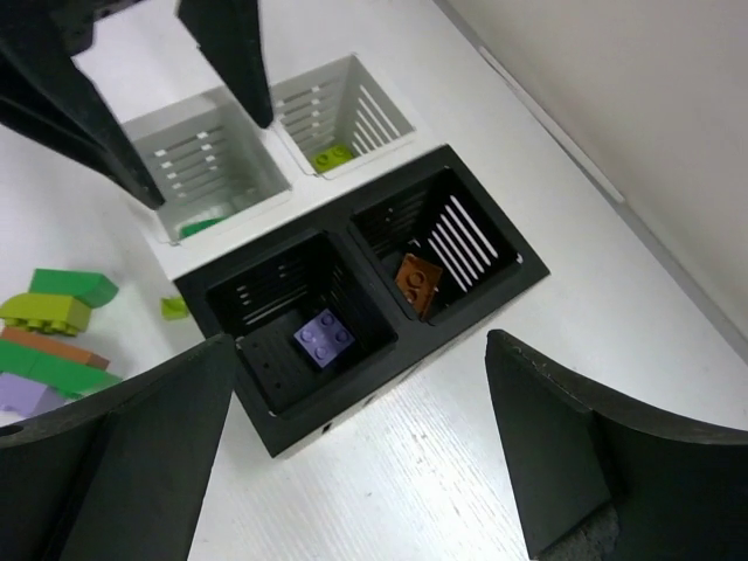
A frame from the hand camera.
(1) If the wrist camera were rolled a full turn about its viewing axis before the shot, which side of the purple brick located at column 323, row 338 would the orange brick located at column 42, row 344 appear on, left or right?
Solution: left
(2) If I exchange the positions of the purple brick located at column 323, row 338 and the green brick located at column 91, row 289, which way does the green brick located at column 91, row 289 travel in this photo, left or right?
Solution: right
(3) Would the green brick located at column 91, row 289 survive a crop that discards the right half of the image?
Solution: yes
